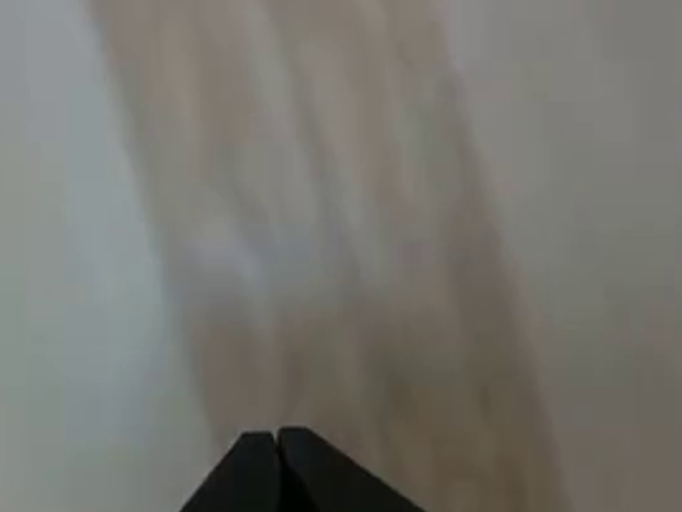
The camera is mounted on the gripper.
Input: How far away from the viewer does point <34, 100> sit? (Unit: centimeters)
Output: ~12.2 centimeters
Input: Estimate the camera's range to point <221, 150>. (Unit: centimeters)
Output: ~11.7 centimeters
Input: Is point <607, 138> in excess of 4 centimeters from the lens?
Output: yep
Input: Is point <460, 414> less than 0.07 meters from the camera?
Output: nope
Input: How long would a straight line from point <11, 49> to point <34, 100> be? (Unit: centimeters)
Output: ~0.9 centimeters
